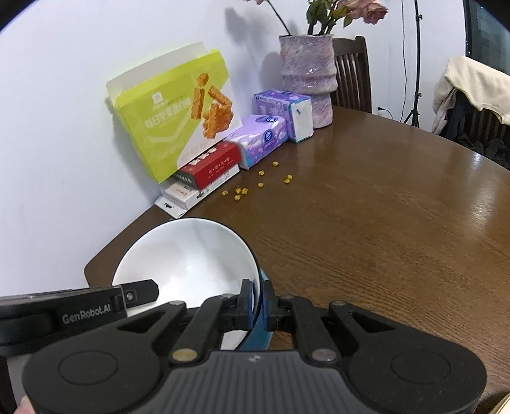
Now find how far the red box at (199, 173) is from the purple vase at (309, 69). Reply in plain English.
The distance of the purple vase at (309, 69) from the red box at (199, 173) is about 13.3in.

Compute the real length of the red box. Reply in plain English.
In the real world, the longest dimension of the red box is about 4.5in.

